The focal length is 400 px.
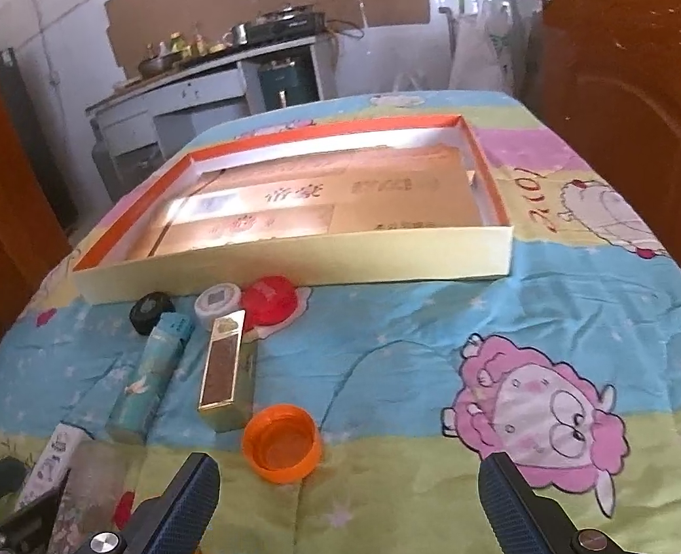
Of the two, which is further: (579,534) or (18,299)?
(18,299)

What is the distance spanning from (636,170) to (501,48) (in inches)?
37.02

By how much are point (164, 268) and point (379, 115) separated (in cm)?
39.8

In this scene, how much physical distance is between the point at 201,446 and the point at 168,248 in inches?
7.65

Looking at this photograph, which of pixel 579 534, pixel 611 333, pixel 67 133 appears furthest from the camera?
pixel 67 133

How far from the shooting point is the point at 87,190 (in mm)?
2498

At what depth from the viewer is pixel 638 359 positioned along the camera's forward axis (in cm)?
15.4

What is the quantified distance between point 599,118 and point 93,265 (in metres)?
0.903

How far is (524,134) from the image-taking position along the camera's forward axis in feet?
1.373

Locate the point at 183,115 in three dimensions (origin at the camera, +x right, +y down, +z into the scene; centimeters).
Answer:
(-82.7, -89.2, 192.9)

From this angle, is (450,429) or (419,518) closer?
(419,518)

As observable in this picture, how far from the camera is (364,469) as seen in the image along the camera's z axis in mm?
139

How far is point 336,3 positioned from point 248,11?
0.469 meters

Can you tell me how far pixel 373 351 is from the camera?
0.613 ft

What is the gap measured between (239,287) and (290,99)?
5.664 feet

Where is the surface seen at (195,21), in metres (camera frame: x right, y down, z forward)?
(-0.805, -1.483, 1.852)

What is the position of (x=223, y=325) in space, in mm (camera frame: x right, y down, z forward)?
(-59, 23, 199)

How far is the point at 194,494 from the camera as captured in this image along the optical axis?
0.292ft

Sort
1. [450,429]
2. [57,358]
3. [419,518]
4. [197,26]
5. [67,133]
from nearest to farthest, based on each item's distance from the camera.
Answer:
1. [419,518]
2. [450,429]
3. [57,358]
4. [197,26]
5. [67,133]

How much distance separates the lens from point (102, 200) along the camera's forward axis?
100.11 inches

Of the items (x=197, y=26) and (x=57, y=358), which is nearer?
(x=57, y=358)

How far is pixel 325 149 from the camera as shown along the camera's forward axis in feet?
1.357

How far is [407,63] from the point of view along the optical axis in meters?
1.887
